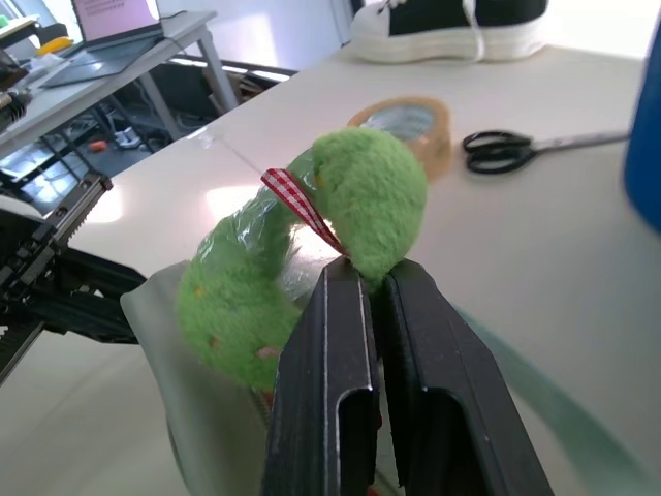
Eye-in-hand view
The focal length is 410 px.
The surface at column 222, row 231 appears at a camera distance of 0.11 metres.
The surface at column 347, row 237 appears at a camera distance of 0.09 metres.
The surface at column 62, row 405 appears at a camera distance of 0.30 metres.
